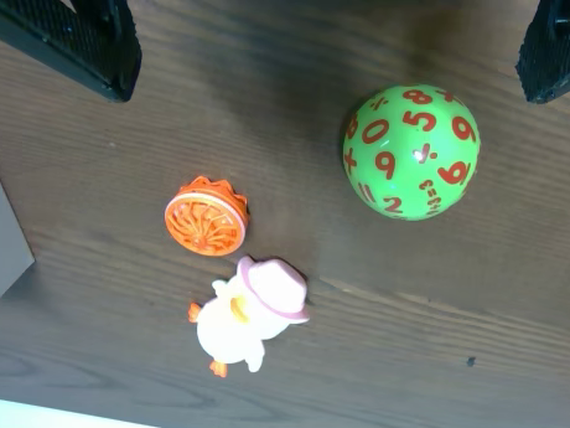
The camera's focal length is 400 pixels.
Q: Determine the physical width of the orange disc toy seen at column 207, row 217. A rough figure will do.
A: 2 in
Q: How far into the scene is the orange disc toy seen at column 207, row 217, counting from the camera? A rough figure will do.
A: 10 in
